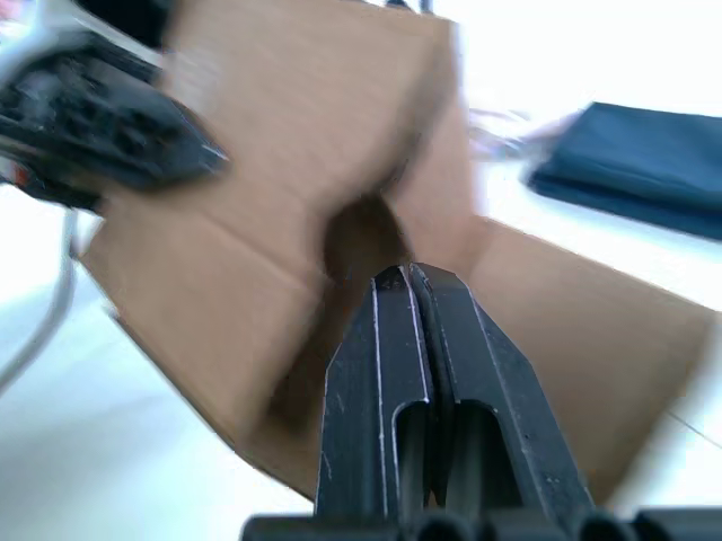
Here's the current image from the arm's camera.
Which of the spot at pixel [95, 274] and the spot at pixel [401, 343] is the camera farther from?
The spot at pixel [95, 274], it's more distant.

Please compute the straight-line distance between the spot at pixel [173, 218] and the spot at pixel [52, 89].
It's about 63 millimetres.

Tell me the distance from the viewpoint to the spot at pixel [513, 186].
Roughly 482 millimetres.

What is the true 3D distance from the spot at pixel [199, 109] to the spot at pixel [513, 186]?
I get 424 millimetres.

The spot at pixel [173, 218] is how far from the camera?
Somewhere near 117 millimetres.

What's the camera's distance to the spot at pixel [199, 109]?
The camera is 118 millimetres from the spot at pixel [199, 109].

Distance between the spot at pixel [111, 286] and the spot at pixel [95, 274] please
Somewhere around 11 millimetres.

